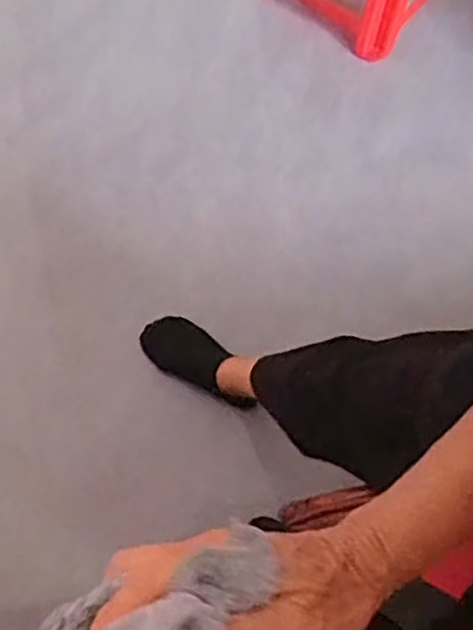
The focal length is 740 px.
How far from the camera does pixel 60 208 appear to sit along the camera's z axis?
1.192 m

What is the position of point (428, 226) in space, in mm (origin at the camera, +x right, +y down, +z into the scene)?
(314, -147, 1252)

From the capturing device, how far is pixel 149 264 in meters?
1.162

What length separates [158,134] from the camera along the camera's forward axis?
1.175 metres

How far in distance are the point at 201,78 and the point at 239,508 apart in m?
0.735

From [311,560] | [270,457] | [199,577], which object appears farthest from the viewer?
[270,457]

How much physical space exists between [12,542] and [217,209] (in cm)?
60.9

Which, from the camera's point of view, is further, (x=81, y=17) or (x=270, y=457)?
(x=81, y=17)

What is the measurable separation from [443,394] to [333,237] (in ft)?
1.850

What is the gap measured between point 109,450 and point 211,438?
0.525 ft

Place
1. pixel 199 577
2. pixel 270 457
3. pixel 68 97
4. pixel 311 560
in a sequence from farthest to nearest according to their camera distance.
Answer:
1. pixel 68 97
2. pixel 270 457
3. pixel 311 560
4. pixel 199 577

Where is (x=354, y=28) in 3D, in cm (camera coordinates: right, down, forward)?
(20.3, -49.7, 130.1)

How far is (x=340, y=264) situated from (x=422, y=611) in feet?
2.788

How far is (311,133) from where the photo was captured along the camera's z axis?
1.300m

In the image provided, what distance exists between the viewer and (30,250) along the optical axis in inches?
47.40

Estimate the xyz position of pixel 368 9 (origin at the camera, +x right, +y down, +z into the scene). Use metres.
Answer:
(0.220, -0.513, 1.261)

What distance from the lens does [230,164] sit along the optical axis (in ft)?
3.951

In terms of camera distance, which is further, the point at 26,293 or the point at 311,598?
the point at 26,293

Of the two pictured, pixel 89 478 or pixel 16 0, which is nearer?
pixel 89 478

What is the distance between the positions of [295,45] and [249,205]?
330 millimetres

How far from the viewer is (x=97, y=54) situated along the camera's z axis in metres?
1.295

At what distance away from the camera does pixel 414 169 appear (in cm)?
125.6

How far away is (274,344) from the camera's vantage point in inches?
46.77
